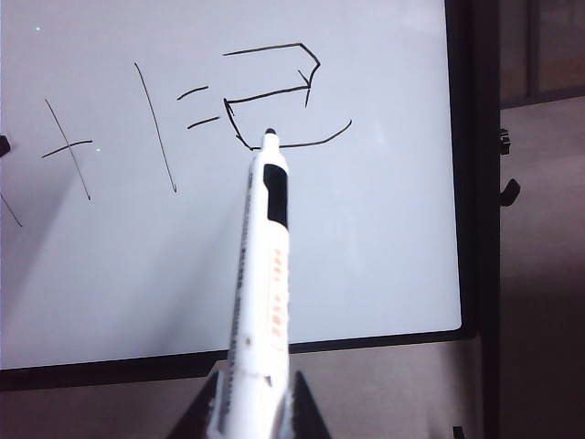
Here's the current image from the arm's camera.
<question>Find the distance between the point at (541, 249) and the camera. Answer in m. Format: JSON</question>
<answer>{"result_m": 1.65}</answer>
<question>Depth reading at the point at (408, 368) in m? Format: JSON</question>
<answer>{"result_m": 1.32}</answer>
<question>Taking depth into account, what's the distance between the point at (418, 101) and the point at (539, 56) in m? Format: JSON</question>
<answer>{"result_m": 2.72}</answer>
<question>please estimate depth for the point at (543, 190)
Answer in m. Format: JSON</question>
<answer>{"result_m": 2.01}</answer>
<question>Can you tell how far the point at (8, 359) is from the camera in m? Format: JSON</question>
<answer>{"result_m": 0.60}</answer>
<question>Tell me the distance from the camera to the point at (539, 56). Answer in m. Format: JSON</question>
<answer>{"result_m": 2.54}</answer>
<question>The point at (418, 101) — depth in m? Format: JSON</question>
<answer>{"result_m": 0.37}</answer>
